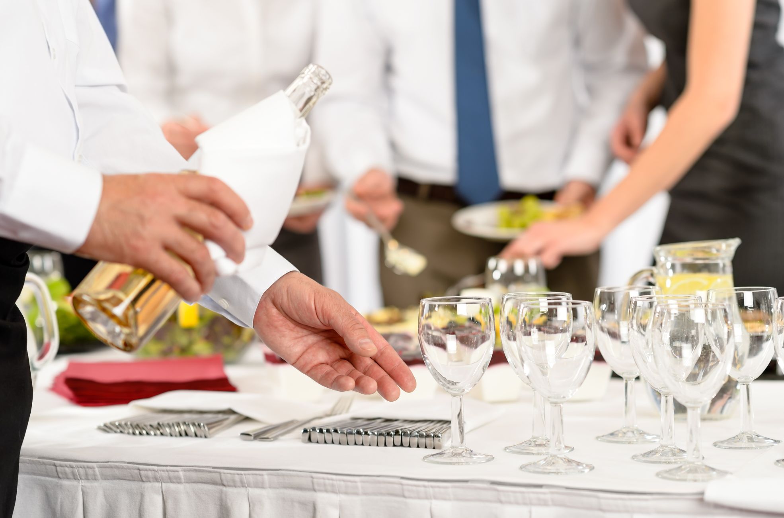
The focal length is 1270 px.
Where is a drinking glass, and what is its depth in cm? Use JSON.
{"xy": [693, 369], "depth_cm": 102.3}
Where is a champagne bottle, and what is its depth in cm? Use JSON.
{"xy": [143, 293], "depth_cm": 96.2}
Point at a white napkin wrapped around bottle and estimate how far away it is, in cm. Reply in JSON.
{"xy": [256, 169], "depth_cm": 96.8}
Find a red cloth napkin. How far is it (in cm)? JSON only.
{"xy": [139, 380], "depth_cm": 151.4}
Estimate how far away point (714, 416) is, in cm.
125.9
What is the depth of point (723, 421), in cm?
125.7
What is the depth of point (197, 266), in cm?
92.8
